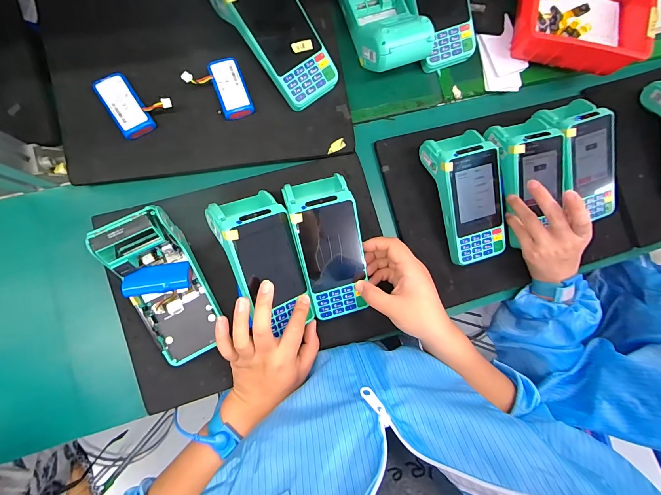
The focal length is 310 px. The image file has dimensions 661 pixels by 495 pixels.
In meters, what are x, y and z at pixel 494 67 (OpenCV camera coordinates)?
(0.243, -0.267, 0.461)

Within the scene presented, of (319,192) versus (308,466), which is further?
(319,192)

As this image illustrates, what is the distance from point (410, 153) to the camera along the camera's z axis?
1.444 ft

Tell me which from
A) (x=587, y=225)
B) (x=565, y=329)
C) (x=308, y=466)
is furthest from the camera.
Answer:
(x=565, y=329)

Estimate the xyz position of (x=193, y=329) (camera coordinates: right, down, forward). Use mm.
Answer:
(-162, 97, 368)

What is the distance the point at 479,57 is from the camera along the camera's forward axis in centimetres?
45.9

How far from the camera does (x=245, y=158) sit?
417 millimetres

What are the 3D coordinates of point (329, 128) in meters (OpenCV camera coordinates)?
(-0.001, -0.159, 0.414)

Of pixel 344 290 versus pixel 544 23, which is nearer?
pixel 344 290

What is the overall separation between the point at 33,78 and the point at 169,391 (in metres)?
0.390

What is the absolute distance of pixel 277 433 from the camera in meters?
0.274

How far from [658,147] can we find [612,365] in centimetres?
34.8

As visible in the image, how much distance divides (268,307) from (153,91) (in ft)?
0.975

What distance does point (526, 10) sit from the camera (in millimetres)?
425

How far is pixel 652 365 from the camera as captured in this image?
14.93 inches

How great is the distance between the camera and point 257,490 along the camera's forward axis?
242 mm

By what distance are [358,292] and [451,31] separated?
0.372 m

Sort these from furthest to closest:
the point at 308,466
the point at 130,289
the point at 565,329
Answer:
the point at 565,329
the point at 130,289
the point at 308,466

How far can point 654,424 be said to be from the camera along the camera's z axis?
1.178 ft

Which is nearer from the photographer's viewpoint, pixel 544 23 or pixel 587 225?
pixel 587 225

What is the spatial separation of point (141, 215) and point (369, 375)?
28.6cm

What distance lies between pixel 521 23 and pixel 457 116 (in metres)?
0.146

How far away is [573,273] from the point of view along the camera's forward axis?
0.421 m
